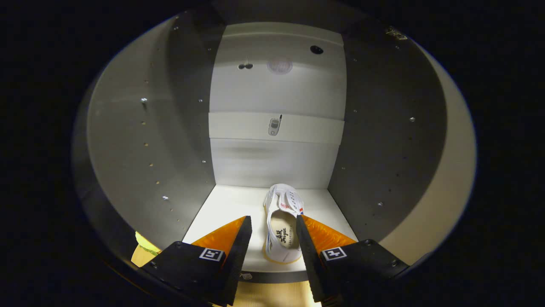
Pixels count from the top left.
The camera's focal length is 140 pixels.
The distance between the camera and the shelf at pixel (x=238, y=126) comes out to 32 cm.
The distance between the camera and point (x=249, y=136) comes out to 33 cm.
The distance between the camera and point (x=225, y=169) comes out to 37 cm.
